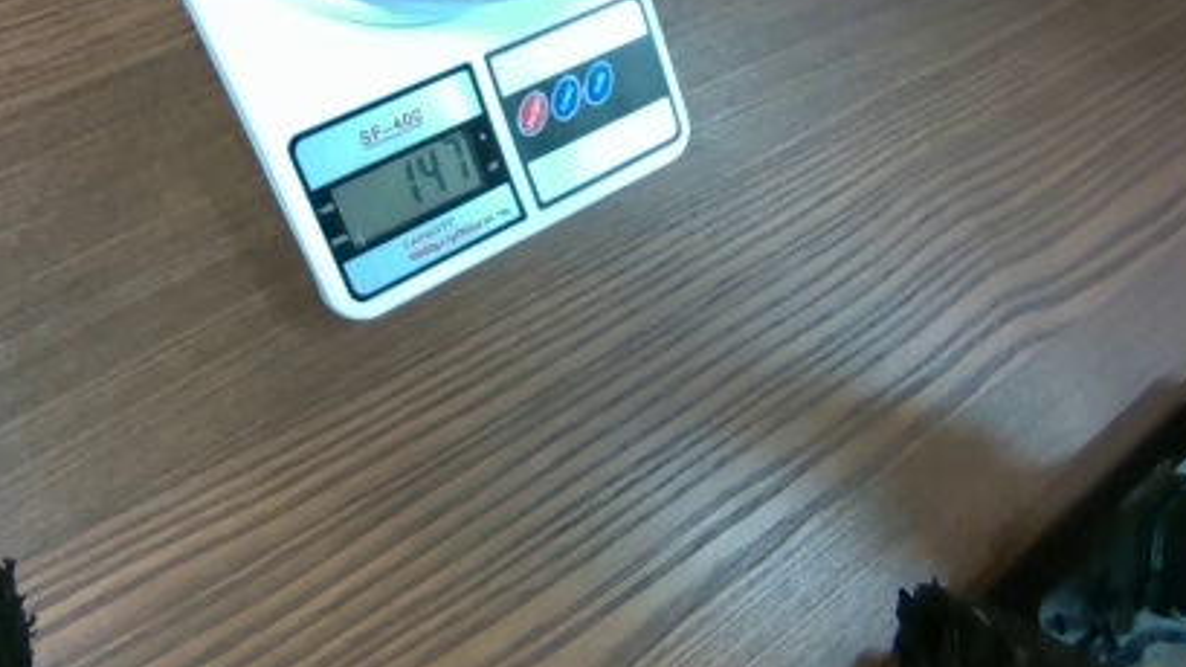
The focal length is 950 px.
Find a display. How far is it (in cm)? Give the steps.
Location: (430, 178)
Edge pixels: (345, 219), (473, 156)
Size in the image = sqrt((473 - 345)^2 + (219 - 156)^2) = 143 px
Real size ≈ 4.7 cm
Distance from the camera = focal length * real size / size in the image = 950 * 4.7 / 143 = 31.2 cm
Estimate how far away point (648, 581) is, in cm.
35.4
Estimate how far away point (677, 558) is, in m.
0.36
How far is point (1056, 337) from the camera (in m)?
0.45
